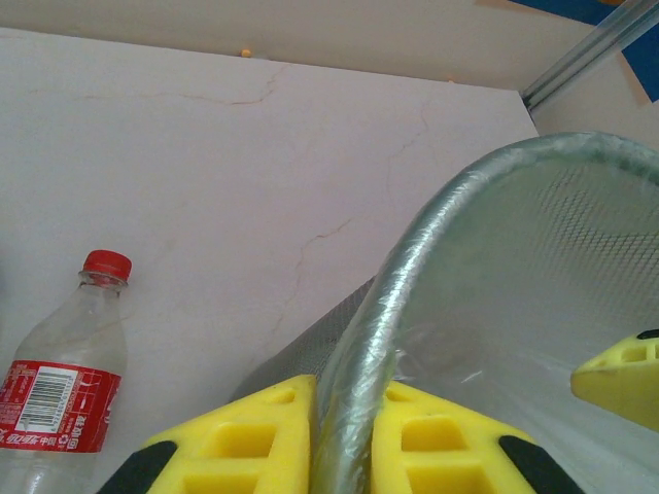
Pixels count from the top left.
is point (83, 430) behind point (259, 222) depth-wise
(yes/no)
No.
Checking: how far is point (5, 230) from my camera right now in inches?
12 inches.
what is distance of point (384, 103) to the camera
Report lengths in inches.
21 inches.
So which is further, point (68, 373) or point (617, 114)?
Point (617, 114).
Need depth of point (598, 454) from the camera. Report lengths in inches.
8 inches.
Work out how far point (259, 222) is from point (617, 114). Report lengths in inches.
24 inches.
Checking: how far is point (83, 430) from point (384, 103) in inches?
19 inches.
